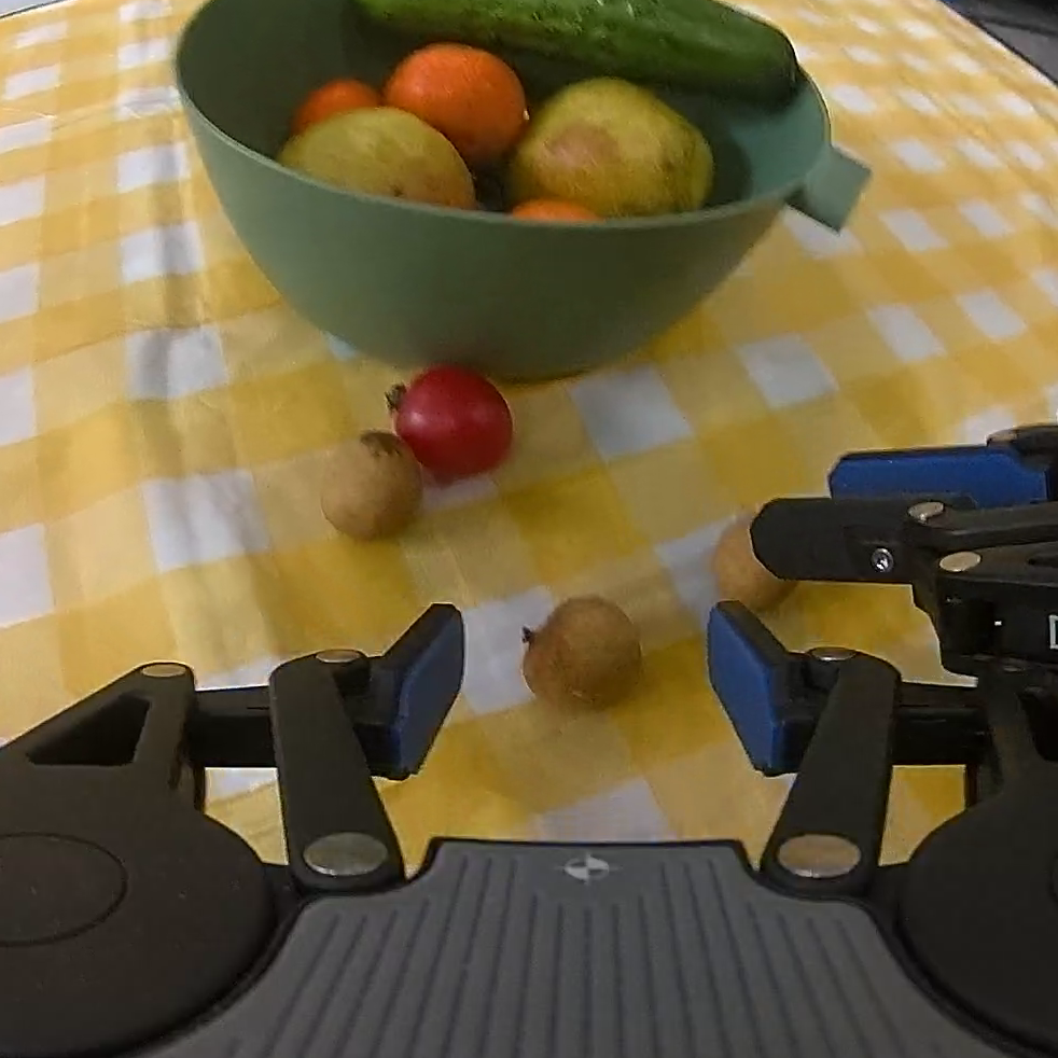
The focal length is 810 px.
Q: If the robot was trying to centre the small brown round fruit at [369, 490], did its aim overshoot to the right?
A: yes
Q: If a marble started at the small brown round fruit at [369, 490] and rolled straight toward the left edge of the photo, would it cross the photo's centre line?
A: no
